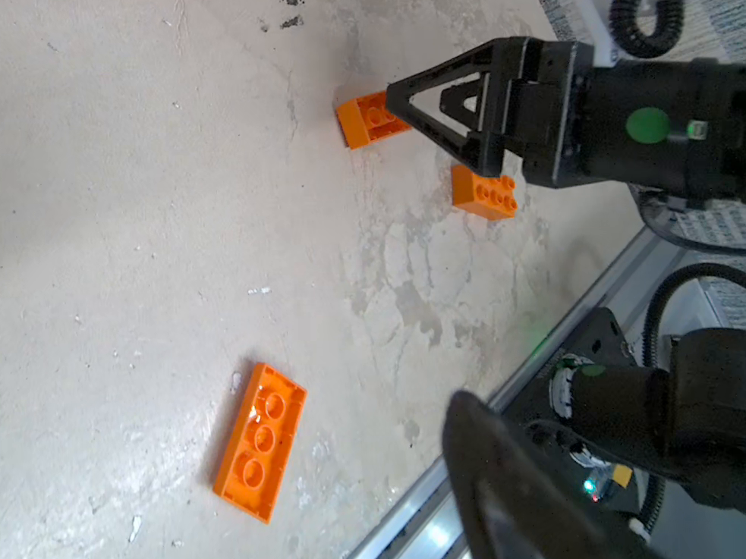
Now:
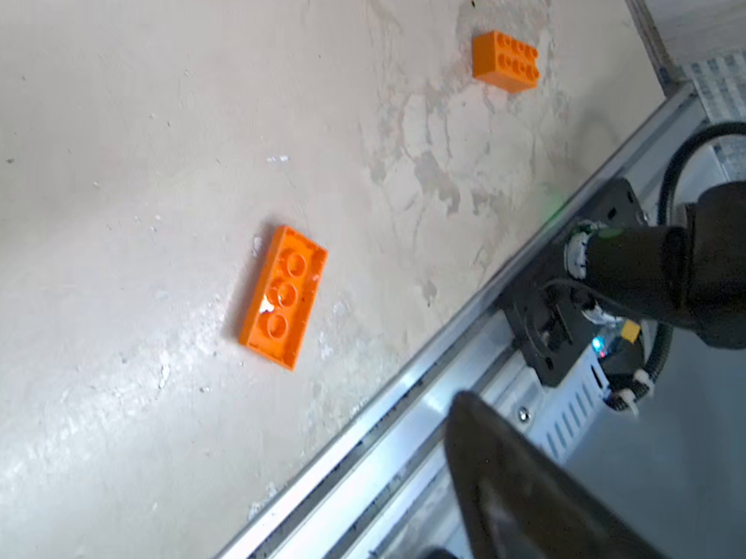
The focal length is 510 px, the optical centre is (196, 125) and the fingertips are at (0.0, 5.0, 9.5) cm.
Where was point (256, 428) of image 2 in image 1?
out of view
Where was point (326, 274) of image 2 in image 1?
[305, 415]
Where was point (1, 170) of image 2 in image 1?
out of view
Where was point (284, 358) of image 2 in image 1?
[259, 509]
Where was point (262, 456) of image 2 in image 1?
out of view
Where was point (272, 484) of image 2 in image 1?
out of view
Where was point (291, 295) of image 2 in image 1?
[268, 438]
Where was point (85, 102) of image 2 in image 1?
[72, 235]
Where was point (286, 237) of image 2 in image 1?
[265, 375]
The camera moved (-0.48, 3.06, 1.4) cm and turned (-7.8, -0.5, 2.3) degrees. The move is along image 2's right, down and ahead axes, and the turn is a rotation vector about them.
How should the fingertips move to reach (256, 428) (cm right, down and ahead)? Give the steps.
In image 1: out of view, so can't triangulate
Depth: about 26.6 cm
Right of the camera: about 3.1 cm
Down from the camera: about 14.9 cm
From the fingertips = (right, down, depth) - fingertips = (3.1, 14.9, 26.6) - (0.0, 5.0, 9.5) = (3.1, 9.9, 17.1) cm
Would closing now pinch that exact spot? no
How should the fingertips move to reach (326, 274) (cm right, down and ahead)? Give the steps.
In image 1: (305, 415)
Lens distortion: small, but non-square pixels can throw off triangulation
Depth: about 30.1 cm
Right of the camera: about 7.7 cm
Down from the camera: about 8.3 cm
From the fingertips = (right, down, depth) - fingertips = (7.7, 8.3, 30.1) - (0.0, 5.0, 9.5) = (7.7, 3.3, 20.6) cm
Would closing now pinch that exact spot? no
